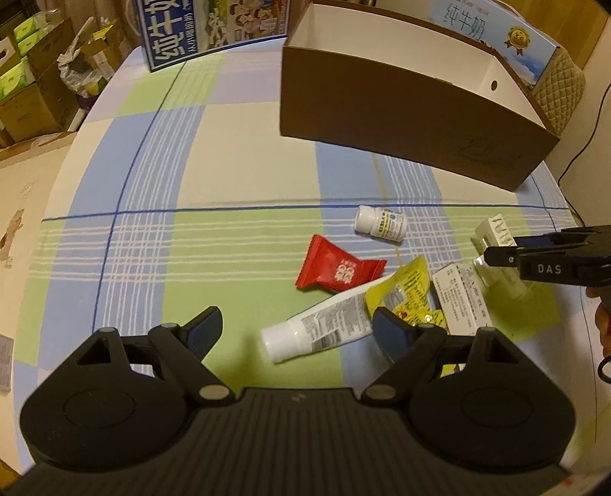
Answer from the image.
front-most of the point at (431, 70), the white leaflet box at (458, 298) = the white leaflet box at (458, 298)
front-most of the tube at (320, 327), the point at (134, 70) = the tube at (320, 327)
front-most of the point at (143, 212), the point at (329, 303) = the point at (329, 303)
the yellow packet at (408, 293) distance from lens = 0.218 metres
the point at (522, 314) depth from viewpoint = 0.240 metres
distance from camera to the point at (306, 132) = 0.314 metres
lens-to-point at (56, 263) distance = 0.226 metres
